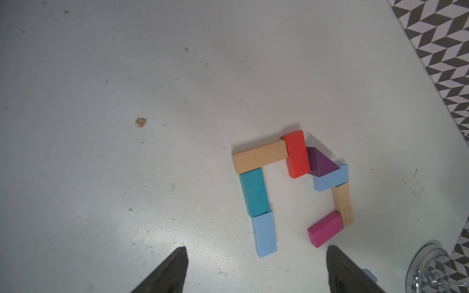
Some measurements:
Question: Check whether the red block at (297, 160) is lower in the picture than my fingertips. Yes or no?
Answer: No.

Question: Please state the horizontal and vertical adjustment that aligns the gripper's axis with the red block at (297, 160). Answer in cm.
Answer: Aligning the claw with the red block at (297, 160) in the gripper frame takes 7.8 cm to the right and 3.0 cm down.

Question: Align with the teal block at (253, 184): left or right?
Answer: Right, no doubt.

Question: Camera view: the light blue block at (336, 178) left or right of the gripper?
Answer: Easy: right.

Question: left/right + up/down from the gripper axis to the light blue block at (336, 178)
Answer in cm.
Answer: In the gripper's own frame, pointing the fingers straight at the light blue block at (336, 178) calls for a shift of 15.2 cm to the right and 6.9 cm down.

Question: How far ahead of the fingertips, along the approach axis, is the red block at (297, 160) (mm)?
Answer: Around 149 mm to go.

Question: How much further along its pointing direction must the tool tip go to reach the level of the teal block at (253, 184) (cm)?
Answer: Roughly 11.9 cm.

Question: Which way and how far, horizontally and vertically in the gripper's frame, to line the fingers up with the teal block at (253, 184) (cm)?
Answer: Aligning the claw with the teal block at (253, 184) in the tool frame takes 1.2 cm to the right and 4.9 cm down.

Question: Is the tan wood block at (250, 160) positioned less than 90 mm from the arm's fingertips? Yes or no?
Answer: No

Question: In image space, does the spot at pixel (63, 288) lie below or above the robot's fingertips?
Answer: In the image, the spot at pixel (63, 288) is below the robot's fingertips.

